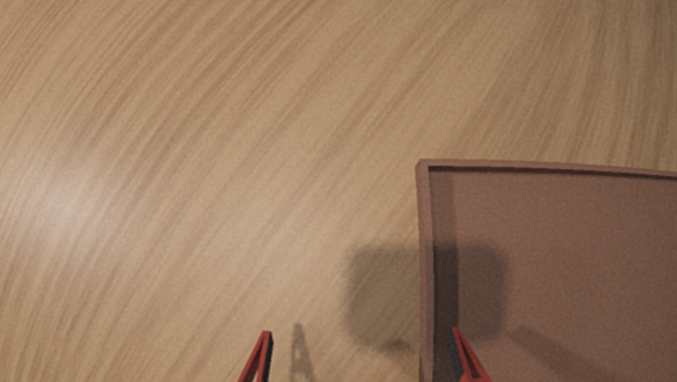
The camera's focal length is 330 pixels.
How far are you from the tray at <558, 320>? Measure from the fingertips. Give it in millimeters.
106 millimeters
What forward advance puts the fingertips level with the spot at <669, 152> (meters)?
0.075 meters
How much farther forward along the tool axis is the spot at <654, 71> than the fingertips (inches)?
4.7 inches
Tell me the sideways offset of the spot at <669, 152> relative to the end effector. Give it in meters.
right 0.231 meters
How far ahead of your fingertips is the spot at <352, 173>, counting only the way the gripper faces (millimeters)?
68 millimeters
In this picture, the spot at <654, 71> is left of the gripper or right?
right
